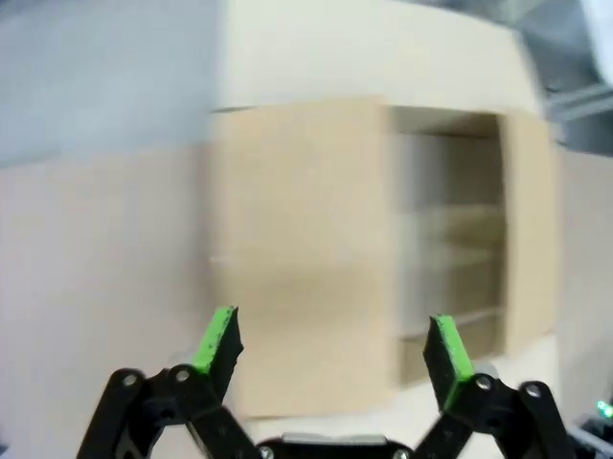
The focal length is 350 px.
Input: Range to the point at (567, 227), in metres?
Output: 0.464 metres.
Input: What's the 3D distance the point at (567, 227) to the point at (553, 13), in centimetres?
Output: Approximately 150.4 centimetres.
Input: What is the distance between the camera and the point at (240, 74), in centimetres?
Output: Looks like 25.0 centimetres.
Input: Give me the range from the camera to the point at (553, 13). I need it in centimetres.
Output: About 114.7 centimetres.
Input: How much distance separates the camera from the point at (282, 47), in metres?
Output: 0.258 metres or so.
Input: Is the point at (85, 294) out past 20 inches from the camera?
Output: No
